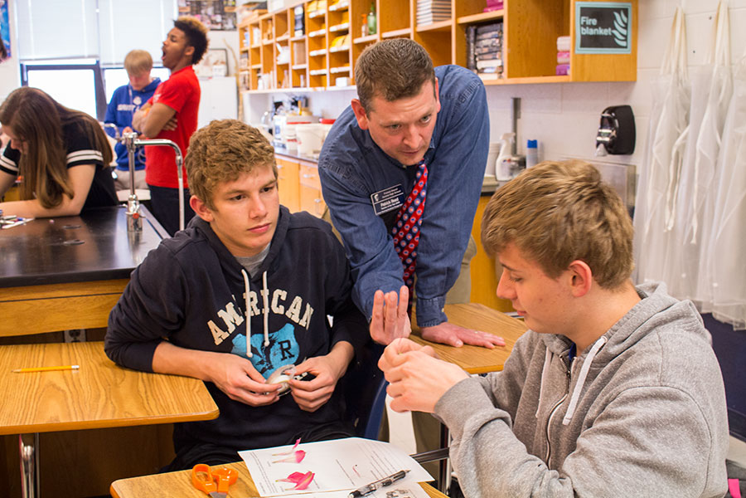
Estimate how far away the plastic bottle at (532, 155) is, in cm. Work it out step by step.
Opposite edges: (532, 139), (532, 166)
Actual size parallel to the image plane: about 14.6 cm
Size in the image = 166 - 139 = 27 px
Focal length: about 720 px
Distance from the camera = focal length * actual size / size in the image = 720 * 14.6 / 27 = 389.3 cm
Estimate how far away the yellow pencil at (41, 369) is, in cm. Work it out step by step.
Opposite edges: (12, 371), (79, 367)
Actual size parallel to the image plane: about 14.9 cm
Size in the image = sqrt((79 - 12)^2 + (371 - 367)^2) = 67 px
Distance from the camera = focal length * actual size / size in the image = 720 * 14.9 / 67 = 160.1 cm
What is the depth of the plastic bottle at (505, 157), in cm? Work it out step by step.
Opposite edges: (505, 133), (502, 183)
Actual size parallel to the image plane: about 27.7 cm
Size in the image = sqrt((505 - 502)^2 + (183 - 133)^2) = 50 px
Distance from the camera = focal length * actual size / size in the image = 720 * 27.7 / 50 = 398.9 cm
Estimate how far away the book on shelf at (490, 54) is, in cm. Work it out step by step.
Opposite edges: (475, 55), (502, 55)
Actual size parallel to the image plane: about 14.3 cm
Size in the image = 502 - 475 = 27 px
Distance from the camera = focal length * actual size / size in the image = 720 * 14.3 / 27 = 381.3 cm
